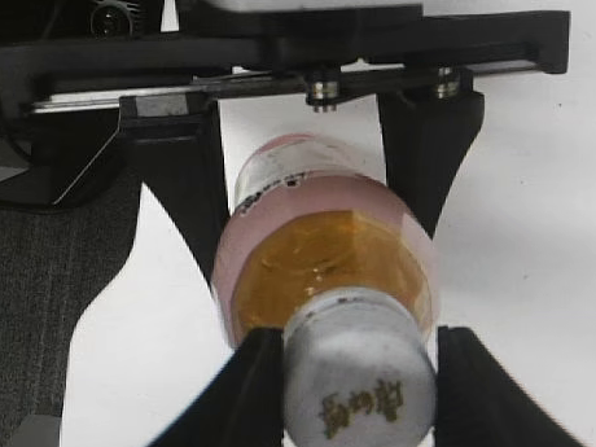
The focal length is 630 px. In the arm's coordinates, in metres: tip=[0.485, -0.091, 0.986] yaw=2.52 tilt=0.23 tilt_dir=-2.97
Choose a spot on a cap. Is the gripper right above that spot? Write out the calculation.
Cap: at (359, 398)
Going straight down, the gripper lands at: (362, 378)
Gap right in the picture ~ -0.001 m
Gap up in the picture ~ 0.000 m
Picture right, in the arm's axes = (cos(yaw), sin(yaw)) = (cos(2.52), sin(2.52)) = (-0.813, 0.582)
Picture up, in the arm's axes = (-sin(yaw), cos(yaw)) = (-0.582, -0.813)
Move = gap right * picture right + gap up * picture up = -0.001 * (-0.813, 0.582) + 0.000 * (-0.582, -0.813) = (0.001, -0.001) m
Target = tip + move = (0.485, -0.091) + (0.001, -0.001) = (0.486, -0.092) m
Length of the move = sqrt(0.001**2 + (-0.001)**2) = 0.001 m
Lined up (within 0.02 m)? 0.001 < 0.02, so yes
